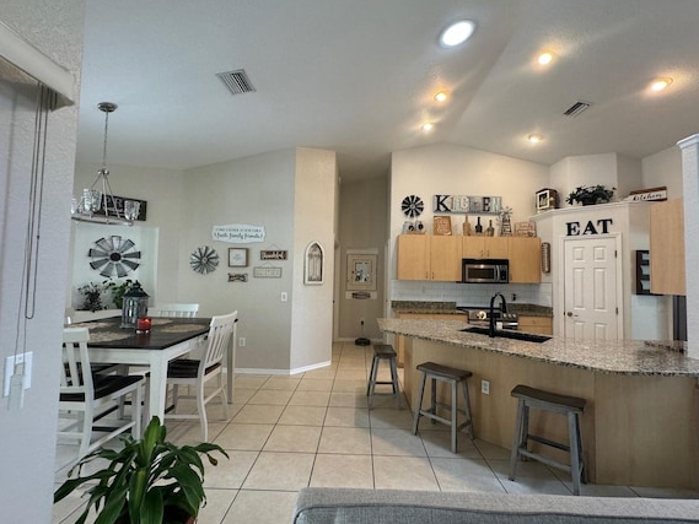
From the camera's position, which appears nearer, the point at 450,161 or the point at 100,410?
the point at 100,410

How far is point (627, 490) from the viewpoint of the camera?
2222 mm

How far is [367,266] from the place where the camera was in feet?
25.0

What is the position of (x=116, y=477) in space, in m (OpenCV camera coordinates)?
(-0.80, 0.74, 1.21)

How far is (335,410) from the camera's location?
3.53m

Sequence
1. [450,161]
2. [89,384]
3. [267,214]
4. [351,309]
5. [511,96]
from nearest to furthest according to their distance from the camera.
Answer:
[89,384] → [511,96] → [267,214] → [450,161] → [351,309]

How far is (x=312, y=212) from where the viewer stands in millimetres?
5095

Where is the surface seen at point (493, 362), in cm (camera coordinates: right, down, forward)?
(118, 83, 286)

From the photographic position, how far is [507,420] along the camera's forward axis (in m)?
2.75

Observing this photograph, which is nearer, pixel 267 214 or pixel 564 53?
pixel 564 53

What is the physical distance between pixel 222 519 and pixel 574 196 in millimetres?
5682

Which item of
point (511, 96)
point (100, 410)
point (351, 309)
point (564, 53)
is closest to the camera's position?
point (100, 410)

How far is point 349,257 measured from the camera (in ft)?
25.0

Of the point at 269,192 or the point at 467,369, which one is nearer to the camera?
the point at 467,369

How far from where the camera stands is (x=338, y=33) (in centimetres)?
276

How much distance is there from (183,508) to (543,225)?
586cm

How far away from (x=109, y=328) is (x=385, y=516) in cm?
296

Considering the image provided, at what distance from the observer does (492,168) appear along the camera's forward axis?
5959mm

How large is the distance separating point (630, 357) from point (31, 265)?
3118 millimetres

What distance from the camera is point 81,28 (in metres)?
1.37

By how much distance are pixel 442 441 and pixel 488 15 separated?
3584mm

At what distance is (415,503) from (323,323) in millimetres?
4425

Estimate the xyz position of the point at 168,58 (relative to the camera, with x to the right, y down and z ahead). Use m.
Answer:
(-1.43, -1.62, 2.79)
